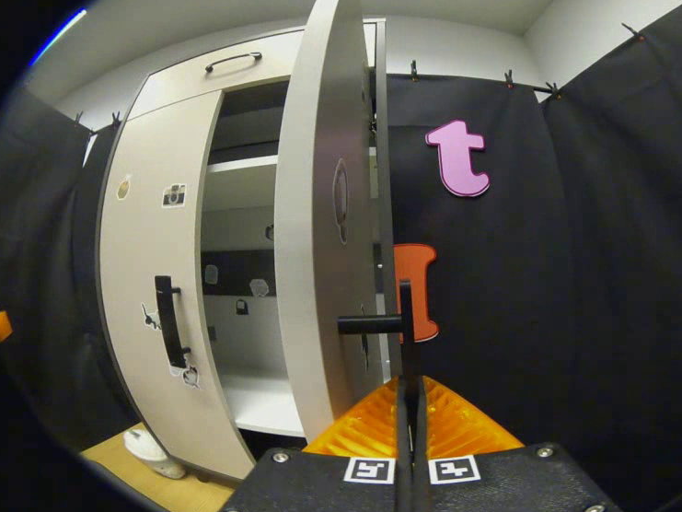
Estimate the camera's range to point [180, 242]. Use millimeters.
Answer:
That's 394 millimeters.
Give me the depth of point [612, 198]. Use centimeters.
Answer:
I'd say 57.3 centimeters.
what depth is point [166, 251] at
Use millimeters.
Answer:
About 397 millimeters from the camera.
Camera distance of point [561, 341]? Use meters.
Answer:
It's 0.732 meters away.
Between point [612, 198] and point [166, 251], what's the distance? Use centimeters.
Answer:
Estimated: 108.7 centimeters.
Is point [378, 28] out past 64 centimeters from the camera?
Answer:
Nope
